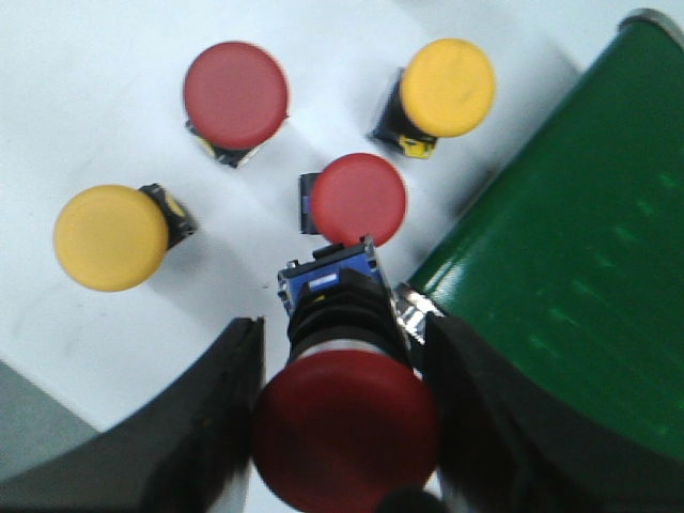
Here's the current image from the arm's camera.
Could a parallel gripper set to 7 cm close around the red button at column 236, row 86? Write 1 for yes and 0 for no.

1

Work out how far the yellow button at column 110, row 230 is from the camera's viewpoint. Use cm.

The camera is separated from the yellow button at column 110, row 230 by 18.7 cm.

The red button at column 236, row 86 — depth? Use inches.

The red button at column 236, row 86 lies at roughly 7.5 in from the camera.

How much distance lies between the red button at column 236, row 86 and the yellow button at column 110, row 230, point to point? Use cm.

In the real scene, the red button at column 236, row 86 and the yellow button at column 110, row 230 are separated by 6.8 cm, point to point.

